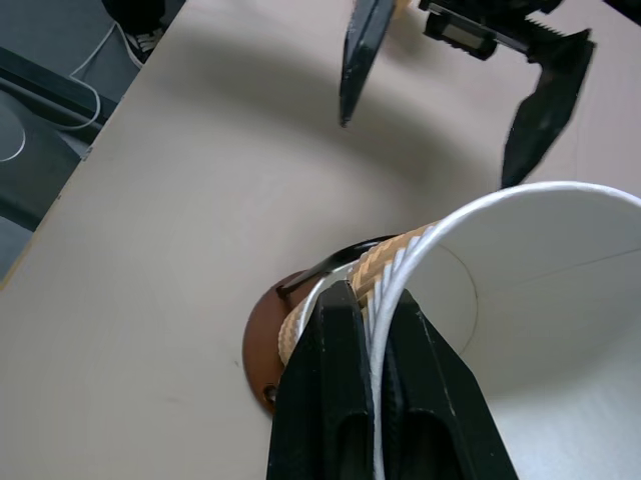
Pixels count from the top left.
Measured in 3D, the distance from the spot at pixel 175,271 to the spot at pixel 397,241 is 8.2 in.
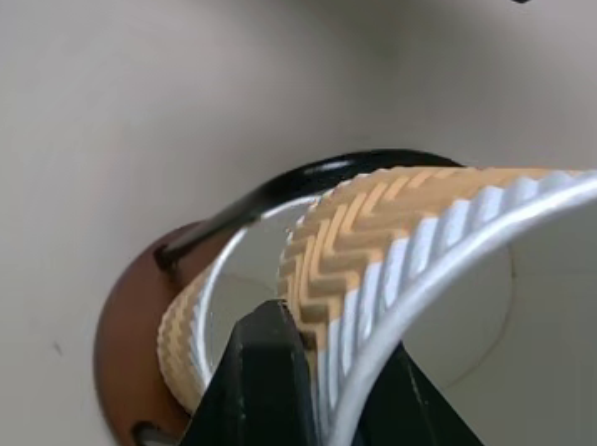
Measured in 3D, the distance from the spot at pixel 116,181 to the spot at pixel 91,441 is 3.8 in.
